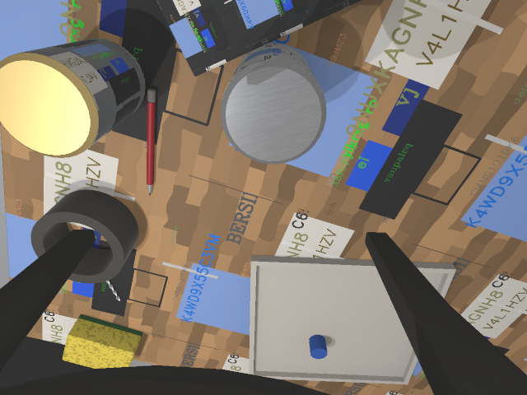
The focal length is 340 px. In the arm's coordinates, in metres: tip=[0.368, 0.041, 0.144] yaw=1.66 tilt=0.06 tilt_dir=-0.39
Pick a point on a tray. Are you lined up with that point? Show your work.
Tray: at (333, 313)
Where the gripper would land: (250, 123)
Error right in the picture ≈ 0.112 m
Error up in the picture ≈ -0.311 m
Picture right, in the arm's axes = (cos(yaw), sin(yaw)) = (cos(1.66), sin(1.66)) = (-0.089, 0.996)
Picture up, in the arm's axes = (-sin(yaw), cos(yaw)) = (-0.996, -0.089)
Move = error right · picture right + error up · picture up = 0.112 · (-0.089, 0.996) + (-0.311) · (-0.996, -0.089) = (0.300, 0.139) m
New position = tip + move = (0.368, 0.041) + (0.300, 0.139) = (0.668, 0.180) m
Distance to move = √(0.300² + 0.139²) = 0.331 m
Lined up (within 0.02 m)? 0.331 ≥ 0.02, so no
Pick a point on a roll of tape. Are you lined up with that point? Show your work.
Roll of tape: at (97, 217)
Where the gripper would land: (250, 123)
Error right in the picture ≈ -0.167 m
Error up in the picture ≈ -0.128 m
Picture right, in the arm's axes = (cos(yaw), sin(yaw)) = (cos(1.66), sin(1.66)) = (-0.089, 0.996)
Picture up, in the arm's axes = (-sin(yaw), cos(yaw)) = (-0.996, -0.089)
Move = error right · picture right + error up · picture up = -0.167 · (-0.089, 0.996) + (-0.128) · (-0.996, -0.089) = (0.142, -0.155) m
New position = tip + move = (0.368, 0.041) + (0.142, -0.155) = (0.510, -0.114) m
Distance to move = √(0.142² + (-0.155)²) = 0.210 m
Lined up (within 0.02 m)? 0.210 ≥ 0.02, so no
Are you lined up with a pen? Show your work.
Pen: at (151, 138)
Where the gripper would land: (250, 123)
Error right in the picture ≈ -0.110 m
Error up in the picture ≈ -0.051 m
Picture right, in the arm's axes = (cos(yaw), sin(yaw)) = (cos(1.66), sin(1.66)) = (-0.089, 0.996)
Picture up, in the arm's axes = (-sin(yaw), cos(yaw)) = (-0.996, -0.089)
Move = error right · picture right + error up · picture up = -0.110 · (-0.089, 0.996) + (-0.051) · (-0.996, -0.089) = (0.061, -0.105) m
New position = tip + move = (0.368, 0.041) + (0.061, -0.105) = (0.429, -0.064) m
Distance to move = √(0.061² + (-0.105)²) = 0.121 m
Lined up (within 0.02 m)? 0.121 ≥ 0.02, so no
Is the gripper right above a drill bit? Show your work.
Drill bit: at (114, 291)
Where the gripper would land: (250, 123)
Error right in the picture ≈ -0.198 m
Error up in the picture ≈ -0.280 m
Picture right, in the arm's axes = (cos(yaw), sin(yaw)) = (cos(1.66), sin(1.66)) = (-0.089, 0.996)
Picture up, in the arm's axes = (-sin(yaw), cos(yaw)) = (-0.996, -0.089)
Move = error right · picture right + error up · picture up = -0.198 · (-0.089, 0.996) + (-0.280) · (-0.996, -0.089) = (0.297, -0.172) m
New position = tip + move = (0.368, 0.041) + (0.297, -0.172) = (0.665, -0.131) m
Distance to move = √(0.297² + (-0.172)²) = 0.343 m
Lined up (within 0.02 m)? 0.343 ≥ 0.02, so no
